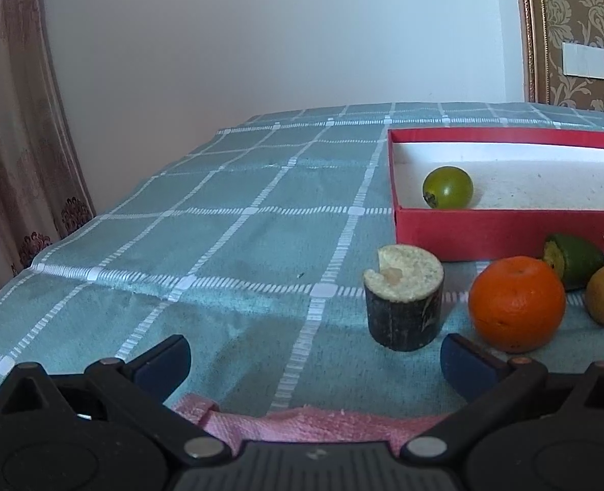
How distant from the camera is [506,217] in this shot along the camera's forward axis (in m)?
0.182

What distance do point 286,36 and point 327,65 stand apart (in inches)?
4.81

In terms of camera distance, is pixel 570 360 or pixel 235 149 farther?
pixel 235 149

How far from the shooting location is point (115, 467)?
0.051 metres

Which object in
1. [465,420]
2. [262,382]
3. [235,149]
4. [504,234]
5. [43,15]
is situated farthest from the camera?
[43,15]

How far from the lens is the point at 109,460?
0.170ft

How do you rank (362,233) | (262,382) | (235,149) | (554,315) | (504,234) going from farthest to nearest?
(235,149), (362,233), (504,234), (262,382), (554,315)

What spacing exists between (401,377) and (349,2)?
885 mm

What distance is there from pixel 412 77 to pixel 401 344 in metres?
0.856

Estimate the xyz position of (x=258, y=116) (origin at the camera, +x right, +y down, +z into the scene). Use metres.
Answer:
(-0.090, -0.263, 0.745)

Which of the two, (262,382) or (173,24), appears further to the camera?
(173,24)

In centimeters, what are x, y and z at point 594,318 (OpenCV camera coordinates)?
(14.1, 3.6, 14.2)

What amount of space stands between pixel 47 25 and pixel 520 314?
119.0cm

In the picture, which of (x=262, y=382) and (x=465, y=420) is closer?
(x=465, y=420)

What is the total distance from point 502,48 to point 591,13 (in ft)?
1.000

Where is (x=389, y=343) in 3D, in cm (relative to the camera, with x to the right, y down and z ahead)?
(3.8, 4.3, 16.0)

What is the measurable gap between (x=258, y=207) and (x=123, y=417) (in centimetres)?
26.3

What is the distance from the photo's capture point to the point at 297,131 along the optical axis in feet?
1.856

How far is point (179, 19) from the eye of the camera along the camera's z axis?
0.779 metres

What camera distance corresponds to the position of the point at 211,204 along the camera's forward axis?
0.347 metres

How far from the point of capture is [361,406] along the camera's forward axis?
0.449 ft

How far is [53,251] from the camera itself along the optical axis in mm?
310

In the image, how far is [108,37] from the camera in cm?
78.6
